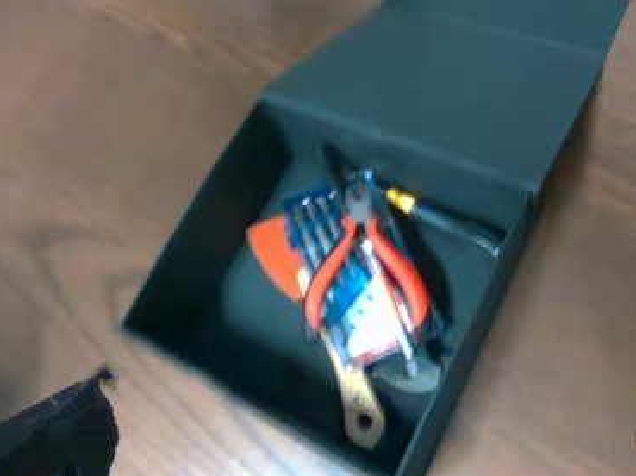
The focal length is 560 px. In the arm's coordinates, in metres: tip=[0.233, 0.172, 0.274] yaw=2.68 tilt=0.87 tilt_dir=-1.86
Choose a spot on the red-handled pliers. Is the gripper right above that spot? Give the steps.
Red-handled pliers: pixel (359, 218)
Going straight down, the gripper lands at: (468, 464)
Offset right in the picture ~ -0.059 m
Offset up in the picture ~ 0.147 m
Picture right, in the arm's axes = (cos(yaw), sin(yaw)) = (cos(2.68), sin(2.68)) = (-0.895, 0.445)
Picture up, in the arm's axes = (-sin(yaw), cos(yaw)) = (-0.445, -0.895)
Move = offset right * picture right + offset up * picture up = -0.059 * (-0.895, 0.445) + 0.147 * (-0.445, -0.895) = (-0.013, -0.158) m
Goal = tip + move = (0.233, 0.172) + (-0.013, -0.158) = (0.220, 0.014) m
Length of the move = sqrt((-0.013)**2 + (-0.158)**2) = 0.159 m
Lined up (within 0.02 m)? 0.159 >= 0.02, so no
